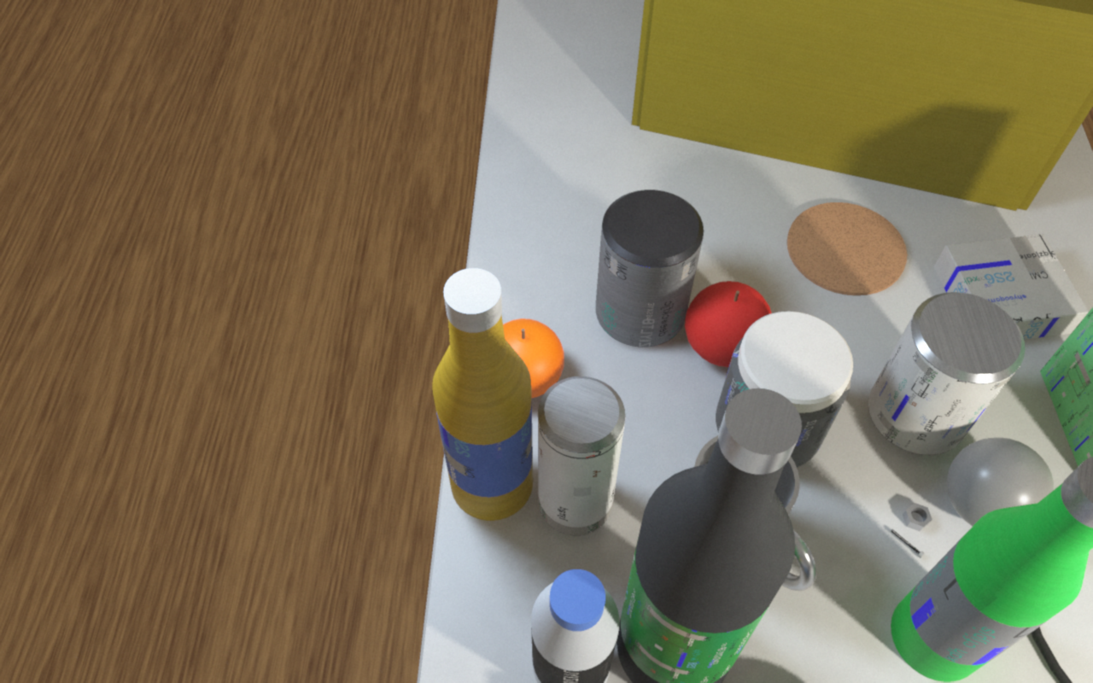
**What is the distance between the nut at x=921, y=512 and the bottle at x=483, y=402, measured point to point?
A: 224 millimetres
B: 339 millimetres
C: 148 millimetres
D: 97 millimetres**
B: 339 millimetres

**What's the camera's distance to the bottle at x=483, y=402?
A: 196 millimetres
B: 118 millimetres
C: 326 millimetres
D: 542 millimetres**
D: 542 millimetres

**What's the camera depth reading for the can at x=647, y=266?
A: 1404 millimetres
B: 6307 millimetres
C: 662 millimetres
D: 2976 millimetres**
C: 662 millimetres

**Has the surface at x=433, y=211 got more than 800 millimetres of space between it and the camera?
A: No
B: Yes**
B: Yes

